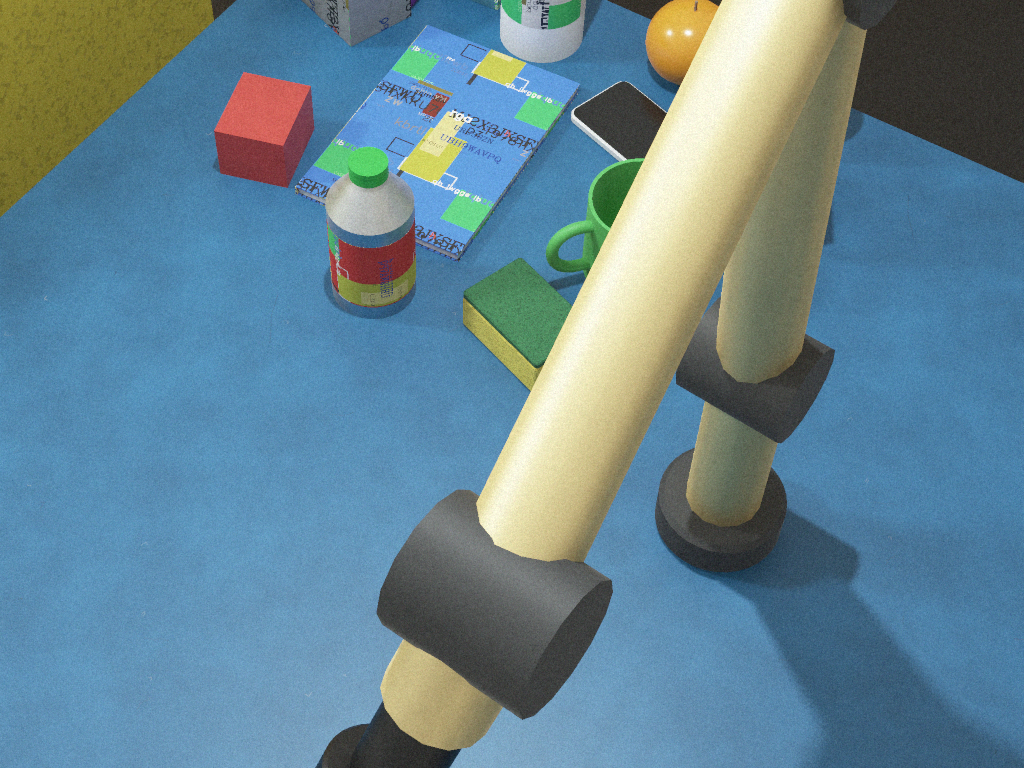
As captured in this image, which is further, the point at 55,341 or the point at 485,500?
the point at 55,341

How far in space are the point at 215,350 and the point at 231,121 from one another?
0.675ft

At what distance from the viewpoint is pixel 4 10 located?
5.440 feet

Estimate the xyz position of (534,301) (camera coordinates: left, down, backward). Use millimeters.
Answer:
(-17, -64, -1338)

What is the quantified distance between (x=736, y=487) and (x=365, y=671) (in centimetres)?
28.6

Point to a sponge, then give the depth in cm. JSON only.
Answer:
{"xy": [516, 317], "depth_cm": 132.8}

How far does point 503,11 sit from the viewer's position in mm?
1535

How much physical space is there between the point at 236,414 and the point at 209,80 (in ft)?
1.195

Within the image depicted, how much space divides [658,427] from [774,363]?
26.4 centimetres

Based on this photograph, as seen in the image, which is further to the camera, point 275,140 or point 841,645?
point 275,140

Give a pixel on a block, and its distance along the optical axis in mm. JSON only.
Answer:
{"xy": [264, 129], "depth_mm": 1422}

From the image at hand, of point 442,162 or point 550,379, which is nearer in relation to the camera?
point 550,379

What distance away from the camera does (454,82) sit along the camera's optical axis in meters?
1.519

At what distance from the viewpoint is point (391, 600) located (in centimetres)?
74.1

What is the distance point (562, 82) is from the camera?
1524 millimetres

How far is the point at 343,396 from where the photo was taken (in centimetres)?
132.8

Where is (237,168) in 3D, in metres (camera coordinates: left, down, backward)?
(0.231, -0.181, -1.449)

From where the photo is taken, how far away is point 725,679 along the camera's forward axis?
1.197 metres

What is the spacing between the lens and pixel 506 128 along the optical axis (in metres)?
1.488
